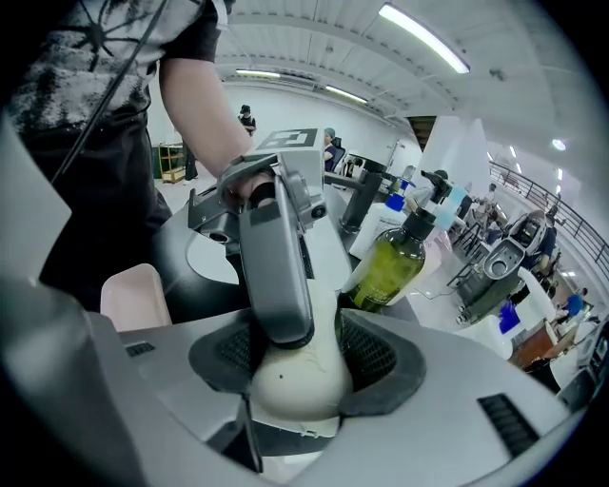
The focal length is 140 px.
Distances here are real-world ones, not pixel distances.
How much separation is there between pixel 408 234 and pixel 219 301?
238 mm

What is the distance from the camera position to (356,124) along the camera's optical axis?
4075 millimetres

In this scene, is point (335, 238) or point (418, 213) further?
point (335, 238)

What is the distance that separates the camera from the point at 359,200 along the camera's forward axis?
13.71 inches

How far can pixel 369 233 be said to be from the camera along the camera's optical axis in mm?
252

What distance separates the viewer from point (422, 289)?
4.478 ft

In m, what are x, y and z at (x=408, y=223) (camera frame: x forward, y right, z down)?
(0.125, 0.101, -0.015)

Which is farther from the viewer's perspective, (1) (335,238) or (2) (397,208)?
(1) (335,238)

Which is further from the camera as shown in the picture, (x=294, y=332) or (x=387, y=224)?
(x=387, y=224)

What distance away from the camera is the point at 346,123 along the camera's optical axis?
4085 millimetres

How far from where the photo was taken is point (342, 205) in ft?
1.680

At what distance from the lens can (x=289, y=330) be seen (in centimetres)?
7.0

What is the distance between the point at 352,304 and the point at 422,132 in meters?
5.349

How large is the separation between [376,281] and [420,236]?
0.066 m

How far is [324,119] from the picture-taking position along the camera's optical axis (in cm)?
404.9

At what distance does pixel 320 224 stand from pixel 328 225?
0.023 m

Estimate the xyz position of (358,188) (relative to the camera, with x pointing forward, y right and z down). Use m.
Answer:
(0.333, 0.127, -0.122)
